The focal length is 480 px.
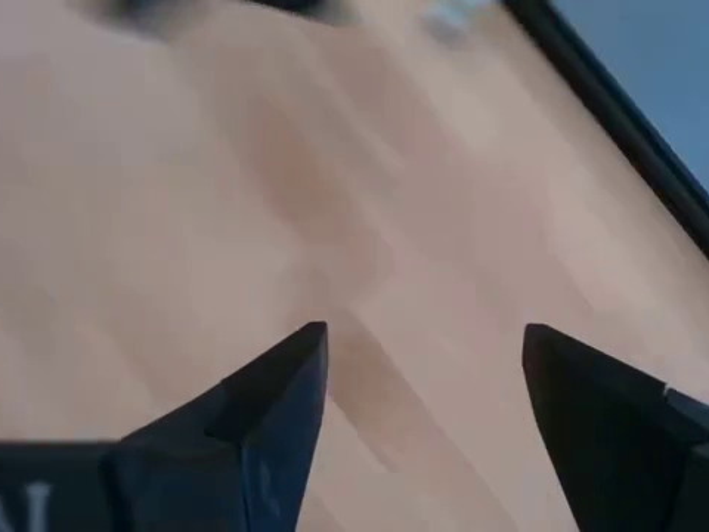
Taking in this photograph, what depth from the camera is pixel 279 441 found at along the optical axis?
0.238 feet

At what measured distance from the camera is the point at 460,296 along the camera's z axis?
343 millimetres

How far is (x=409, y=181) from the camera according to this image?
13.93 inches

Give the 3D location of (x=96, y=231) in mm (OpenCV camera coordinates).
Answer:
(-177, -24, 336)

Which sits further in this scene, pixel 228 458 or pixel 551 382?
pixel 551 382

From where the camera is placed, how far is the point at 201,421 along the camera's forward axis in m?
0.064

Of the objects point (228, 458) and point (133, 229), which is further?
point (133, 229)

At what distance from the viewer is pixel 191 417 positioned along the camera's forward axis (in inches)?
2.54

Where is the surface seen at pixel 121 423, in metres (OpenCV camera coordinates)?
(-0.152, 0.103, 0.319)

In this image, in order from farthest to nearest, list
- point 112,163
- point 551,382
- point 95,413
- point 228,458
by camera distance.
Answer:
point 112,163, point 95,413, point 551,382, point 228,458

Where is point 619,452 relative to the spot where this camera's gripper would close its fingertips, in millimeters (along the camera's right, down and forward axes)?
(23, 9, -41)

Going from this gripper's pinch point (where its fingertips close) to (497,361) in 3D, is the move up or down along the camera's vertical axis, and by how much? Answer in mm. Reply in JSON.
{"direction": "down", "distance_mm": 50}

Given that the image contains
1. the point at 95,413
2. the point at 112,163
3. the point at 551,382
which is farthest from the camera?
the point at 112,163

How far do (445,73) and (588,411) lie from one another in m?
0.342

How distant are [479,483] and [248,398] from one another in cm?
30.4

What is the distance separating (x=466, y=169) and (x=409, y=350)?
0.142 meters

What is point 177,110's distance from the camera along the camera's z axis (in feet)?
1.154

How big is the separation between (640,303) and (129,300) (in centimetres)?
37.0

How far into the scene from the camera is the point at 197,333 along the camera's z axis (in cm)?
33.0

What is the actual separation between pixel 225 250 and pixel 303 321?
74mm

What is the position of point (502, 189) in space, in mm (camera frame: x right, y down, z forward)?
(113, -58, 357)

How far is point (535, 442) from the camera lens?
331 millimetres

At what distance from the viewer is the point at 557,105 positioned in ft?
1.212

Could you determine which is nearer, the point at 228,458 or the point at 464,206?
the point at 228,458

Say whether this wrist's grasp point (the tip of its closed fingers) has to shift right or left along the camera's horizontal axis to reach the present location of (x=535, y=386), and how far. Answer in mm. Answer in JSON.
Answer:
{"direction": "right", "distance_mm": 21}

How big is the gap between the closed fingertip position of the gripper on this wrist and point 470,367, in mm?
244
